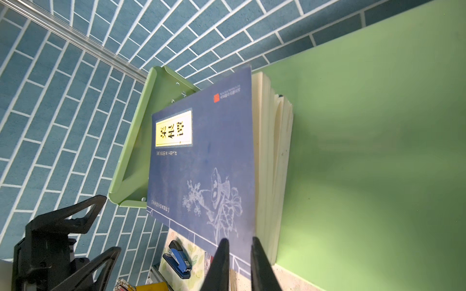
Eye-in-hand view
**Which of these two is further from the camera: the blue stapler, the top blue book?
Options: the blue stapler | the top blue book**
the blue stapler

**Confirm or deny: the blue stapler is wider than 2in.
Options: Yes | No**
Yes

